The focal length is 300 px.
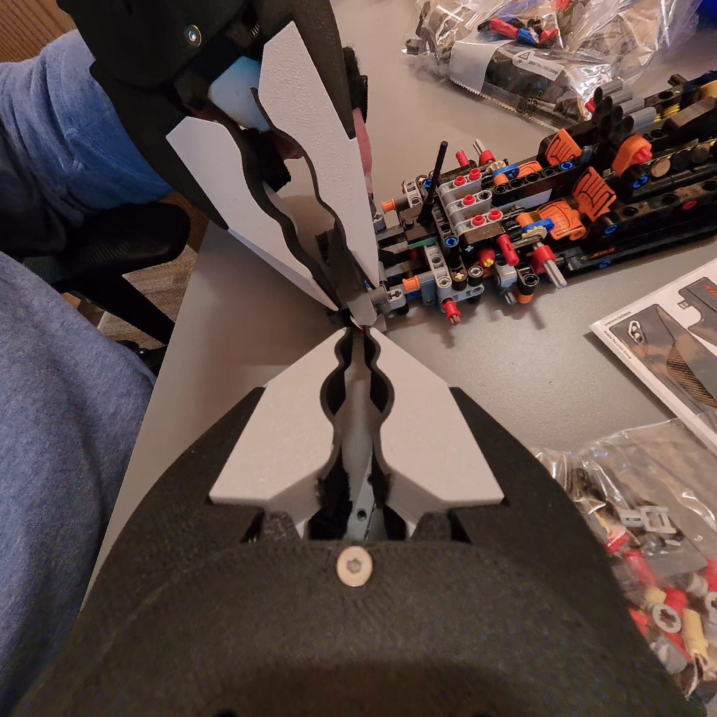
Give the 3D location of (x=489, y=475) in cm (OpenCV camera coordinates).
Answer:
(3.0, 2.7, 6.8)

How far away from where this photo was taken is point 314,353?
0.11 m

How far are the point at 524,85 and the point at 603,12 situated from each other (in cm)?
6.6

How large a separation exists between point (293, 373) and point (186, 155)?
0.11 m

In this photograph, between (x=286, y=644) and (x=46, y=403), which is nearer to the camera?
(x=286, y=644)

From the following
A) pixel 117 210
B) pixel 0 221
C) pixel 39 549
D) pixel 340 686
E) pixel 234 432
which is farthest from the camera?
pixel 117 210

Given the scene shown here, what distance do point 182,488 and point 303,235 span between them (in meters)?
0.22

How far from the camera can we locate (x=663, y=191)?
0.464 ft

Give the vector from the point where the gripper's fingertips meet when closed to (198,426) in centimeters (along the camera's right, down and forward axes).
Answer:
(-10.6, 6.0, 4.6)

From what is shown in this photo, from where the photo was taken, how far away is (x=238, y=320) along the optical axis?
22.7cm

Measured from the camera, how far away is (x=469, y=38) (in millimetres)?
240

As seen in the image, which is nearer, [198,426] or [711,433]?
[711,433]

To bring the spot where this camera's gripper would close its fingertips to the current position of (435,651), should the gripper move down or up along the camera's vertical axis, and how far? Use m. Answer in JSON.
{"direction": "down", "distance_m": 0.055}

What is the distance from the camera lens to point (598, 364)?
143 millimetres

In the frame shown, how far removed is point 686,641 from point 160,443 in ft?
0.87

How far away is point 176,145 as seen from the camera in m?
0.13

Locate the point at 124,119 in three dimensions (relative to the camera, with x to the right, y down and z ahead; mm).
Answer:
(-97, -99, 124)

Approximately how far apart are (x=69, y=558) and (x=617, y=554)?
269 mm

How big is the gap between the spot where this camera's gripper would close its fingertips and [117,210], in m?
0.32

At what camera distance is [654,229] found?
0.492 ft

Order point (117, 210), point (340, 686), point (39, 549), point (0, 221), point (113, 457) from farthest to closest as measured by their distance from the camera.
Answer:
point (117, 210) → point (0, 221) → point (113, 457) → point (39, 549) → point (340, 686)

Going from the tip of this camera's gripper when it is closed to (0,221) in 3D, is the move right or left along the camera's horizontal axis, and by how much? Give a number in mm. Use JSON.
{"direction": "left", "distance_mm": 308}

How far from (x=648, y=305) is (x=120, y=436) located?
0.33m

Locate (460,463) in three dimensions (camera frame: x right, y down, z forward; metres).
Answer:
(0.024, 0.025, 0.071)

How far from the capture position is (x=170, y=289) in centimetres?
149.3

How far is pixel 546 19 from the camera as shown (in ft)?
0.69

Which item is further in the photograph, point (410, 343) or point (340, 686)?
point (410, 343)
